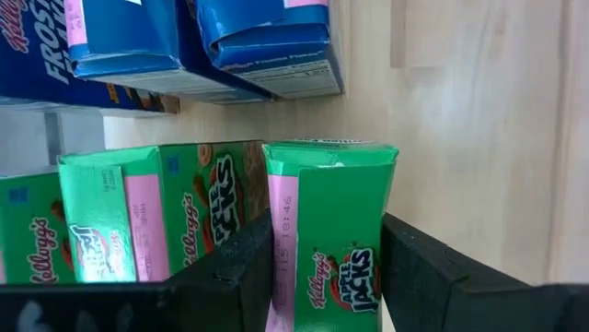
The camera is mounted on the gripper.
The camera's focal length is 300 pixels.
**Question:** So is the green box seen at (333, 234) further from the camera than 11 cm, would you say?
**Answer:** no

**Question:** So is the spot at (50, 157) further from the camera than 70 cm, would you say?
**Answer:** yes

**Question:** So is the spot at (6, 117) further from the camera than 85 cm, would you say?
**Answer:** yes

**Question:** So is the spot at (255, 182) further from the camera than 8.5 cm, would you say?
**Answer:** yes

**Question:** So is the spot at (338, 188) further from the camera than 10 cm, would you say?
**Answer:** no

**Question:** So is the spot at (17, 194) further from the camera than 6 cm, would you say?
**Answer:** yes

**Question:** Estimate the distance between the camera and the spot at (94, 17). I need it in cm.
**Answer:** 9 cm

